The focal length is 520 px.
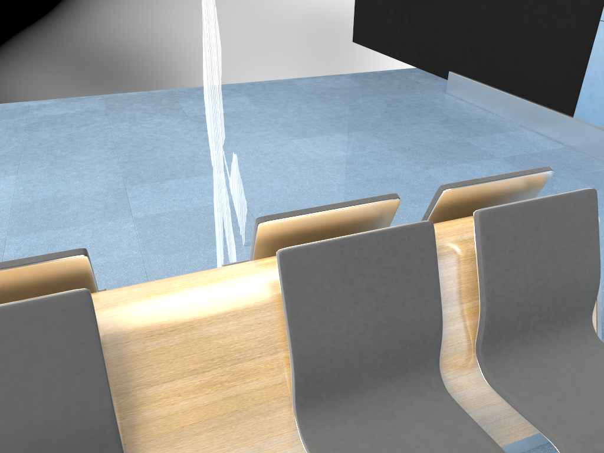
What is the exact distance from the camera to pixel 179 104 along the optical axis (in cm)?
557

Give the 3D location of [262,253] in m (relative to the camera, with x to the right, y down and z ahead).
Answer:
(-0.13, 0.09, 1.67)

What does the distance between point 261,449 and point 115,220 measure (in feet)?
7.34

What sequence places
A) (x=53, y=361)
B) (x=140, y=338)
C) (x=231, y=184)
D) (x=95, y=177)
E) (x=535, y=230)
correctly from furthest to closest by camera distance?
(x=95, y=177) > (x=231, y=184) > (x=535, y=230) > (x=140, y=338) > (x=53, y=361)

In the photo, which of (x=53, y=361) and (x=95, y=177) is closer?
(x=53, y=361)

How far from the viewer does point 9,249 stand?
9.99 feet

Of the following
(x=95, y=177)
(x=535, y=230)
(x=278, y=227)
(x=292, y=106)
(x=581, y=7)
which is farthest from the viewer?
(x=292, y=106)

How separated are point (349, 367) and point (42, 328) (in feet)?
2.69

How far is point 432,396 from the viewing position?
163 cm

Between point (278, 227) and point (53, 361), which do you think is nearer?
point (53, 361)

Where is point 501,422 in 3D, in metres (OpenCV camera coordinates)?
(0.70, 0.69, 1.85)

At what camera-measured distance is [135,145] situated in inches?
177

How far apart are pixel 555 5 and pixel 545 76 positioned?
652 millimetres

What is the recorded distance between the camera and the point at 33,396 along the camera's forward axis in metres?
1.22

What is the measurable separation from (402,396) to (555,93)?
4498 millimetres

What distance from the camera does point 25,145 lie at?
4487mm

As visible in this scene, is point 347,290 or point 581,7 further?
point 581,7

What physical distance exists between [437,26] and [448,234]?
567cm

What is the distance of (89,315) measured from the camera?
1.24 meters

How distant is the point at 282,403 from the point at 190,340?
13.6 inches

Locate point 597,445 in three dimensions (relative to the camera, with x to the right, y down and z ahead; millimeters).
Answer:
(828, 615, 1468)

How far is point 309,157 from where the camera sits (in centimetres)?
432

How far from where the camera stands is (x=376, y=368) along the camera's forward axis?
5.15 ft
